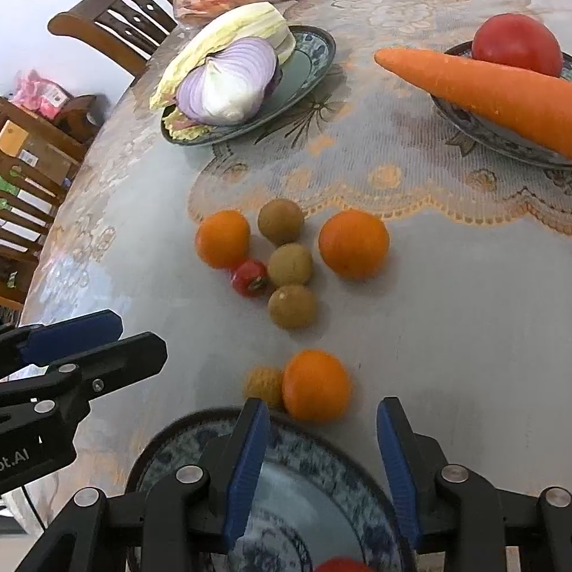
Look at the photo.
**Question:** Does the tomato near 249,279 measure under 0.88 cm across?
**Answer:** no

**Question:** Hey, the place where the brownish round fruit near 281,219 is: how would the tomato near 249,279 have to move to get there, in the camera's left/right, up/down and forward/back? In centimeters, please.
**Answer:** right 1.7 cm, then up 3.4 cm, then forward 0.3 cm

